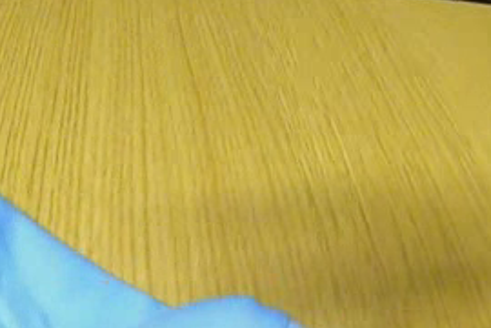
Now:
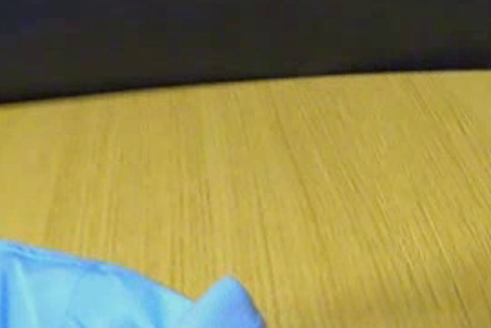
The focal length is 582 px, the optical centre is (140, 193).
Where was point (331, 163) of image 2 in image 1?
[227, 70]
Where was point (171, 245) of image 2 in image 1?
[26, 145]
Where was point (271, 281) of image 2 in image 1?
[144, 191]
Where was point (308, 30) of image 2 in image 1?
out of view
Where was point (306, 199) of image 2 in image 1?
[191, 105]
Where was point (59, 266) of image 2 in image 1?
out of view
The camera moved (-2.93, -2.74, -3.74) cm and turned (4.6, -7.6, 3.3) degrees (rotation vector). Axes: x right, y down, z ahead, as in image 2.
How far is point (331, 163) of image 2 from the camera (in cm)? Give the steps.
Same point in image 1: (227, 70)
Lens distortion: too large to triangulate
Estimated depth ≈ 29.1 cm
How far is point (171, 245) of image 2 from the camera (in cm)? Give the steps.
Same point in image 1: (26, 145)
Lens distortion: too large to triangulate
Estimated depth ≈ 26.3 cm
